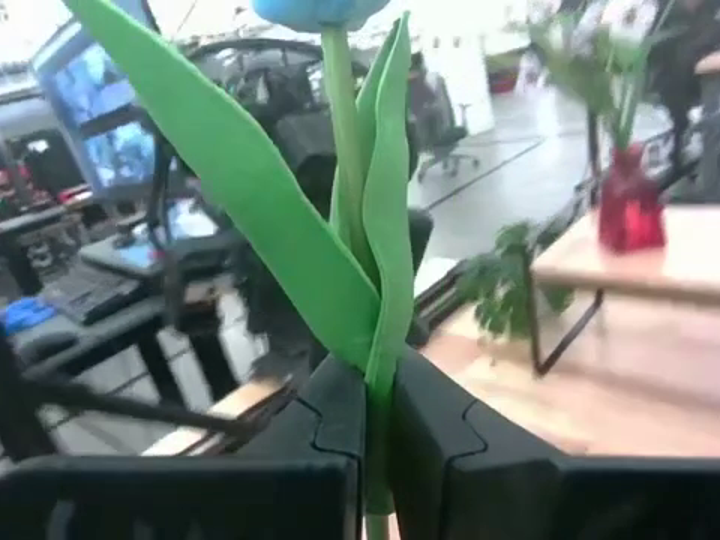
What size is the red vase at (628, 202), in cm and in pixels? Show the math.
True span ≈ 10.7 cm
Edge pixels: (624, 150), (633, 250)
Apparent span = √((633 − 624)² + (250 − 150)²) = 100 px
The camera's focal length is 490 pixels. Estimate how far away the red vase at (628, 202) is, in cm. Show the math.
Distance = focal length × true span ÷ apparent span = 490 × 10.7 ÷ 100 = 52.4 cm
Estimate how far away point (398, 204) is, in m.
0.095
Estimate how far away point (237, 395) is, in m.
0.735
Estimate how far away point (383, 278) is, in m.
0.092
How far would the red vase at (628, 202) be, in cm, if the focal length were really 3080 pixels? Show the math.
Distance = focal length × true span ÷ apparent span = 3080 × 10.7 ÷ 100 = 329.6 cm
